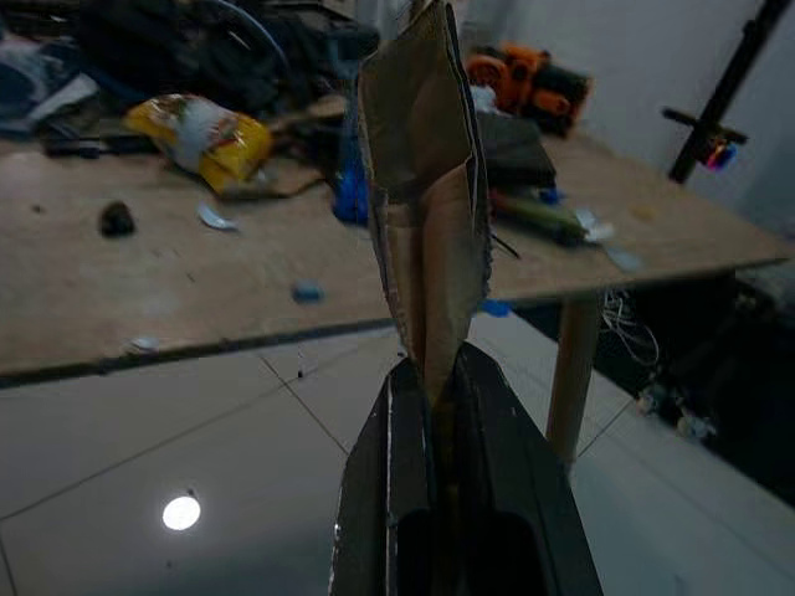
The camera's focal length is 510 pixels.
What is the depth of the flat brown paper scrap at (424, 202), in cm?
11.5
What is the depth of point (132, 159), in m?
0.457
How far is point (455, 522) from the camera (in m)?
0.075
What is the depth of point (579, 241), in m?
0.489
